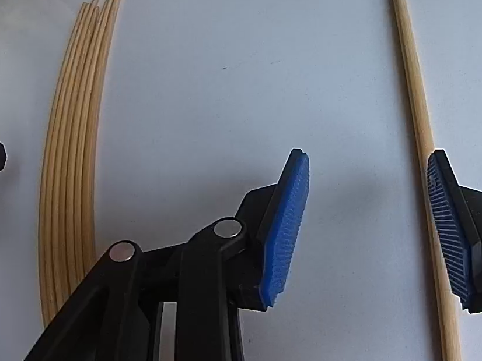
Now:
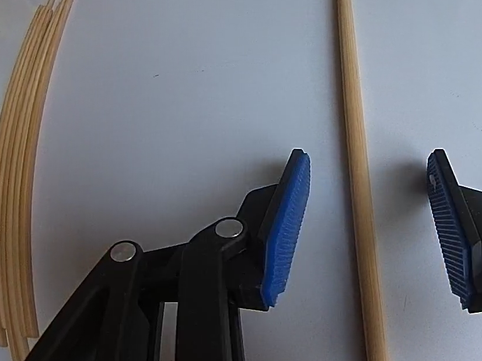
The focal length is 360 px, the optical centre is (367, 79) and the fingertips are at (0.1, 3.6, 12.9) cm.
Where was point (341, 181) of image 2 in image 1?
[408, 165]
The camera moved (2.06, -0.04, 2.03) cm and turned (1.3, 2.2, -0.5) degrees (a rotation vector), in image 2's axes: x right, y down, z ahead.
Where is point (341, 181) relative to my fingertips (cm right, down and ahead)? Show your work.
Match in image 1: (408, 165)
Lens distortion: small
Without the rotation = (408, 165) rotated by (-1.3, -2.2, 0.5) degrees = (393, 174)
Parallax in x = 393 - 341 = 52 px
Pixels from centre = 393 - 367 = 26 px
Depth = (focal length × move right - pixels from centre × move ahead) / parallax = (360 × 2.06 - 26 × 2.03) / 52 = (741.6 - 52.78) / 52 = 688.82 / 52 = 13.2 cm
Right of the camera = (x - centre x) × depth / focal length = (341 - 367) × 13.2 / 360 = -1.0 cm
Down from the camera = (y - centre y) × depth / focal length = (181 - 79) × 13.2 / 360 = 3.7 cm
From the fingertips = (right, down, depth) - fingertips = (-1.0, 3.7, 13.2) - (0.1, 3.6, 12.9) = (-1.1, 0.1, 0.3) cm
Between the fingers? yes
